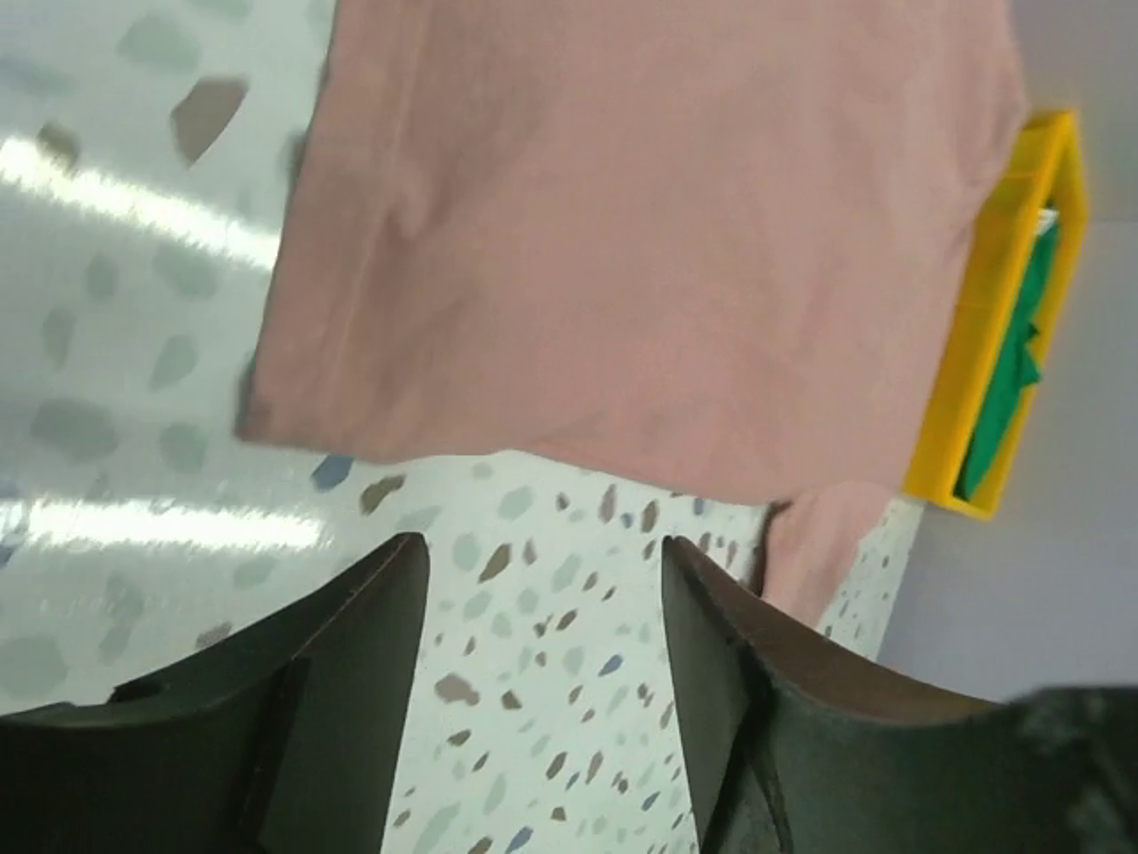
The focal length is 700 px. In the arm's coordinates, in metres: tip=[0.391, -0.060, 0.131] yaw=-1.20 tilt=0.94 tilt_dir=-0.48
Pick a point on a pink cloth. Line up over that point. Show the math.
Pink cloth: pixel (633, 239)
Going straight down, the gripper lands at: (295, 438)
Error right in the image ≈ 0.167 m
Error up in the image ≈ 0.062 m
Image right, in the arm's axes = (cos(yaw), sin(yaw)) = (cos(-1.20), sin(-1.20)) = (0.362, -0.932)
Image up, in the arm's axes = (-sin(yaw), cos(yaw)) = (0.932, 0.362)
Move = error right * image right + error up * image up = 0.167 * (0.362, -0.932) + 0.062 * (0.932, 0.362) = (0.118, -0.133) m
Target = tip + move = (0.391, -0.060) + (0.118, -0.133) = (0.509, -0.193) m
Distance to move = sqrt(0.118^2 + (-0.133)^2) = 0.178 m
Lined up before moving (within 0.02 m)? 0.178 >= 0.02, so no
